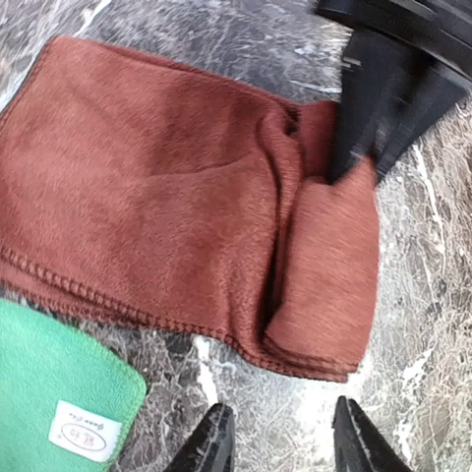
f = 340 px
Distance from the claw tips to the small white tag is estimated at 11.3 cm.
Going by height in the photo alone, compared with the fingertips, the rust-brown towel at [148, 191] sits higher.
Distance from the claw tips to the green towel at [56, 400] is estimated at 12.2 cm.
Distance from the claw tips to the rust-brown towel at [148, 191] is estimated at 11.9 cm.
